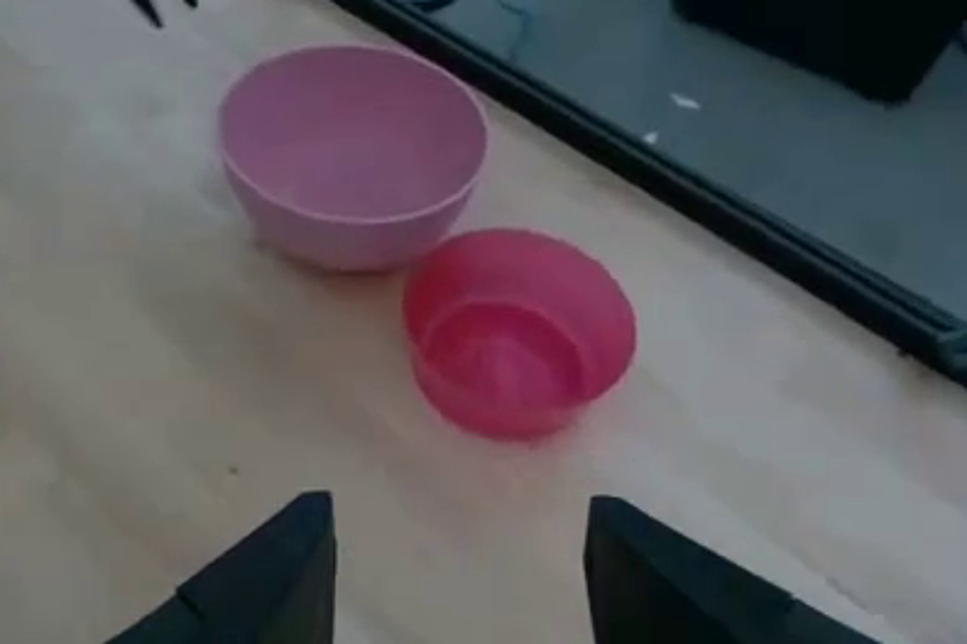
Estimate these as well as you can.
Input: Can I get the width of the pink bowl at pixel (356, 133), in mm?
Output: 142 millimeters.
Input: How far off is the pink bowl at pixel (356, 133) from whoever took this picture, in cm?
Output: 49.1 centimeters.
